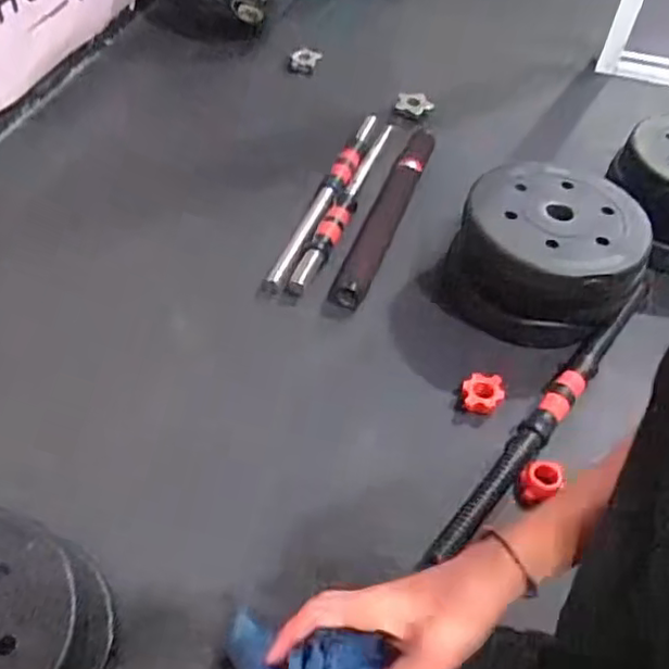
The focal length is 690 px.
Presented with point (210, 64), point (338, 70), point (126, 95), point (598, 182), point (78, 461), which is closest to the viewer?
point (78, 461)

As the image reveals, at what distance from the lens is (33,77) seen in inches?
48.01

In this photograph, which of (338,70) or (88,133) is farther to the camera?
(338,70)

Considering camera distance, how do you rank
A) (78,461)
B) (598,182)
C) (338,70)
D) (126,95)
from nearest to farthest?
(78,461) < (598,182) < (126,95) < (338,70)

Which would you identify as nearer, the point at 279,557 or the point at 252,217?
the point at 279,557

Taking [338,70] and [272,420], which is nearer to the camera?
[272,420]

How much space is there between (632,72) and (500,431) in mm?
920

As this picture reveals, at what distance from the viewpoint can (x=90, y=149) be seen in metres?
1.32

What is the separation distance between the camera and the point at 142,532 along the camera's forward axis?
0.77 meters

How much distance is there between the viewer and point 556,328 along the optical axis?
2.740ft

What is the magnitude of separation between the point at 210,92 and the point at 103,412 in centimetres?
73.9

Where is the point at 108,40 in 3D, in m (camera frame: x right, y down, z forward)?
(-0.430, -0.558, 1.294)

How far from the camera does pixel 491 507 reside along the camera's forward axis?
0.71 meters

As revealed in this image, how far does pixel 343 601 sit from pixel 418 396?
1.171 feet

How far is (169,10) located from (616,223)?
93.0 cm

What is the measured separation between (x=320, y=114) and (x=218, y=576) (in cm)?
91.9

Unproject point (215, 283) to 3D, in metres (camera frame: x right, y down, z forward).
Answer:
(-0.251, -0.107, 1.453)

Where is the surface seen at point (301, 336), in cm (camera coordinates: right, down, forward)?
(-4.0, 0.2, 83.5)

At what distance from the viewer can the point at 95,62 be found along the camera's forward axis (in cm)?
128.4

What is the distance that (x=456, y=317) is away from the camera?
2.858 ft

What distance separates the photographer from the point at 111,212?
1359 millimetres

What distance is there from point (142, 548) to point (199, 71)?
0.85m

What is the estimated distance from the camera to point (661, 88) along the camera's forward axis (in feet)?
4.28
